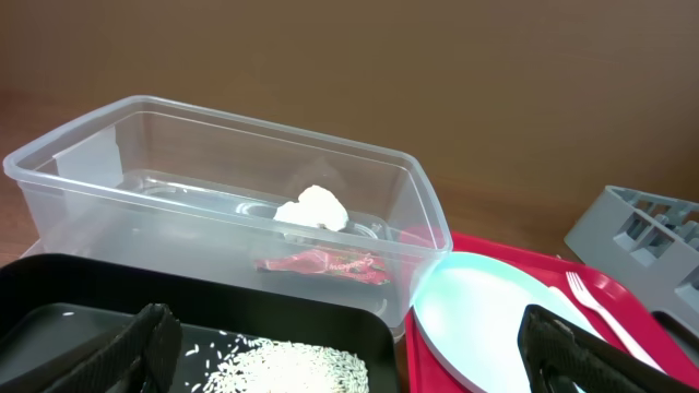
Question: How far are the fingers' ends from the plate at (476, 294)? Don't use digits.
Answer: Three hundred twenty-six millimetres

